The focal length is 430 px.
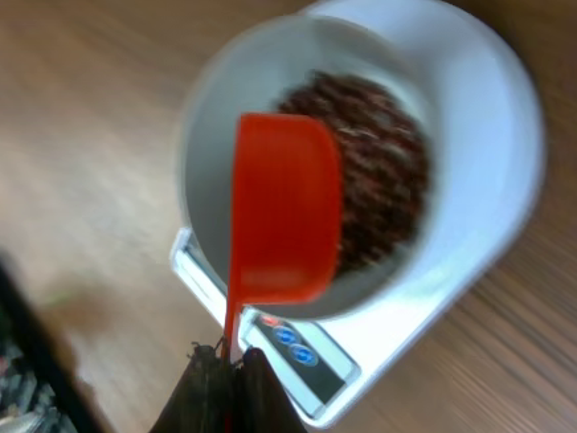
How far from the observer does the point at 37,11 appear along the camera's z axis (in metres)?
0.413

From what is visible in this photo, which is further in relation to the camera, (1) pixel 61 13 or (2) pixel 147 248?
(1) pixel 61 13

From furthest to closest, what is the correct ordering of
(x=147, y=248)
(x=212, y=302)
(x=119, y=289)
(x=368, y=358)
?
(x=119, y=289) > (x=147, y=248) > (x=212, y=302) > (x=368, y=358)

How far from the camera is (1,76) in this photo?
465 mm

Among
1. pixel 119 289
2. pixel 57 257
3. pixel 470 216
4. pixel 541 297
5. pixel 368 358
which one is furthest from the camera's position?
pixel 57 257

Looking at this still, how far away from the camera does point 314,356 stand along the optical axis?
248 mm

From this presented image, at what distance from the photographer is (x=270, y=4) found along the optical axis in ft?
0.884

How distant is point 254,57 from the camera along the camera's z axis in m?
0.188

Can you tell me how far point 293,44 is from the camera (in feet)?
0.601

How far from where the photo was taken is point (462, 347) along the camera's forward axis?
0.226 m

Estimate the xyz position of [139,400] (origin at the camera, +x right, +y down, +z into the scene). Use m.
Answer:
(-0.132, 0.163, 0.368)

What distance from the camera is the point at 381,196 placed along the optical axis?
0.637 feet

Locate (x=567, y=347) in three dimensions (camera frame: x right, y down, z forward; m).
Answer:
(0.122, 0.058, 0.204)

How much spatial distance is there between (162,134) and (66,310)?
23.0 centimetres

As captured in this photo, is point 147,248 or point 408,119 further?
point 147,248

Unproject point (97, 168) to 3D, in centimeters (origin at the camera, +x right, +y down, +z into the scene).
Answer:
(-17.6, -4.4, 37.8)

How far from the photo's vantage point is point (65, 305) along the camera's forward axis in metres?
0.424

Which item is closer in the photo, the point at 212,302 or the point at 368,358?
the point at 368,358

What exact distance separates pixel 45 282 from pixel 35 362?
0.279 ft

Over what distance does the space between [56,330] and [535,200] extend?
44.8 cm

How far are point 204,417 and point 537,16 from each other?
21.7cm

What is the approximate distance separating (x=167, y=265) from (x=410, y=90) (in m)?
0.232

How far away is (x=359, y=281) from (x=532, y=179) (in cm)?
8.2
